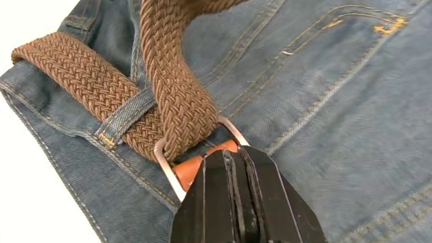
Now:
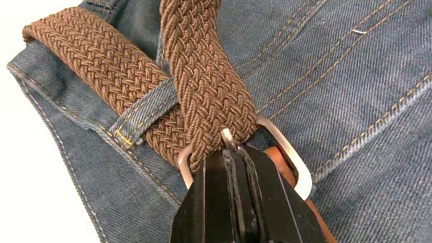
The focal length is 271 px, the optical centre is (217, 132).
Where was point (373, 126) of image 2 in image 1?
[297, 123]
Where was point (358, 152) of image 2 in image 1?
[287, 142]
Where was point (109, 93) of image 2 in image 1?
[95, 105]
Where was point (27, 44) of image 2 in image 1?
[15, 63]
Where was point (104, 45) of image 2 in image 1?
[89, 67]
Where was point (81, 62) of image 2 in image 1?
[70, 81]
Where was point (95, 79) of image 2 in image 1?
[83, 95]
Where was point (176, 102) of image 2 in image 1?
[149, 108]
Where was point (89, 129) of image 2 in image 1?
[76, 136]
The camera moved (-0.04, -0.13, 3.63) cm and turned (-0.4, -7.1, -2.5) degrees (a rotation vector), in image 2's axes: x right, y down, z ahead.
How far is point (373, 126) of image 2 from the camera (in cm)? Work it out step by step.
In image 1: (297, 123)
Lens distortion: small
With the camera's turn undone = (297, 123) rotated by (0.4, 7.1, 2.5) degrees = (335, 125)
Parallax in x = 335 − 373 = -38 px
Pixels from centre = 335 − 217 = 118 px
Depth = (focal length × move right − pixels from centre × move ahead) ÷ parallax = (271 × (-0.04) − 118 × 3.63) ÷ (-38) = (-10.84 − 428.34) ÷ (-38) = -439.18 ÷ (-38) = 11.6 cm
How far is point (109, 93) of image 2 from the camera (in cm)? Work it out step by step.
In image 1: (95, 105)
Lens distortion: small
With the camera's turn undone = (95, 105) rotated by (0.4, 7.1, 2.5) degrees = (135, 100)
Parallax in x = 135 − 109 = 26 px
Pixels from centre = 135 − 217 = -82 px
Depth = (focal length × move right − pixels from centre × move ahead) ÷ parallax = (271 × (-0.04) − (-82) × 3.63) ÷ 26 = (-10.84 − (-297.66)) ÷ 26 = 286.82 ÷ 26 = 11.0 cm
